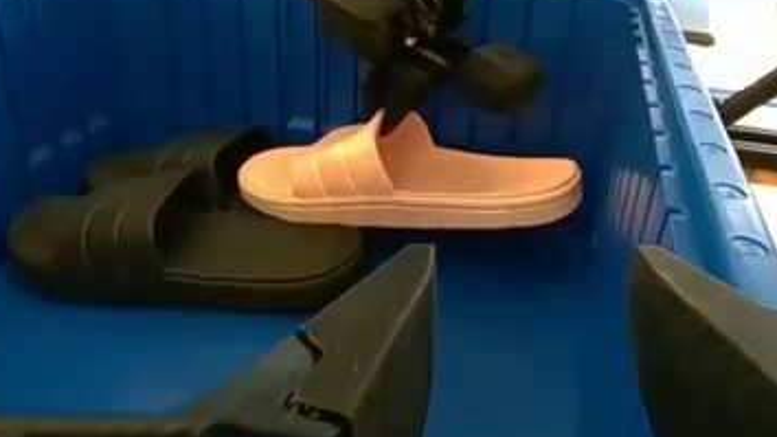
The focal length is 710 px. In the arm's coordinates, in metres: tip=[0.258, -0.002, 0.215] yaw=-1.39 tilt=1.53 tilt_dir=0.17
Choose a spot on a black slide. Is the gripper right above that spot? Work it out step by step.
Black slide: at (139, 242)
Going straight down, the gripper lands: below the image
Error right in the image ≈ -0.199 m
Error up in the image ≈ 0.292 m
Image right, in the arm's axes = (cos(yaw), sin(yaw)) = (cos(-1.39), sin(-1.39)) = (0.180, -0.984)
Image up, in the arm's axes = (-sin(yaw), cos(yaw)) = (0.984, 0.180)
Move = error right × image right + error up × image up = -0.199 × (0.180, -0.984) + 0.292 × (0.984, 0.180) = (0.252, 0.248) m
New position = tip + move = (0.258, -0.002) + (0.252, 0.248) = (0.510, 0.246) m
Length of the move = √(0.252² + 0.248²) = 0.354 m
Lined up (within 0.02 m)? 0.354 ≥ 0.02, so no
